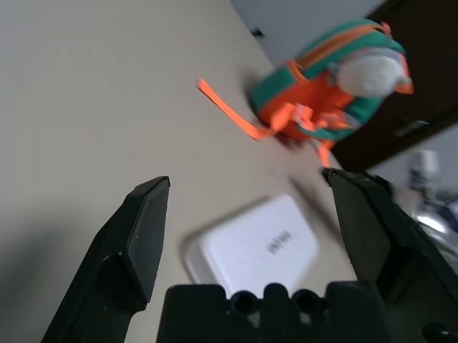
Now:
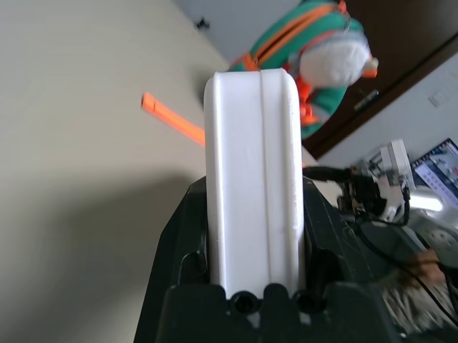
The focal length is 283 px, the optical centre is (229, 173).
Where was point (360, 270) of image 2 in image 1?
on the gripper
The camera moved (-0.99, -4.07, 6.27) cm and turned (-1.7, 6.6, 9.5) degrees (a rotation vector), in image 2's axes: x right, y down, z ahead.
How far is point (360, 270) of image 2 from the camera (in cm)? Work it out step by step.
Match in image 1: it moves with the camera, so can't triangulate
Depth by eye ≈ 6.9 cm
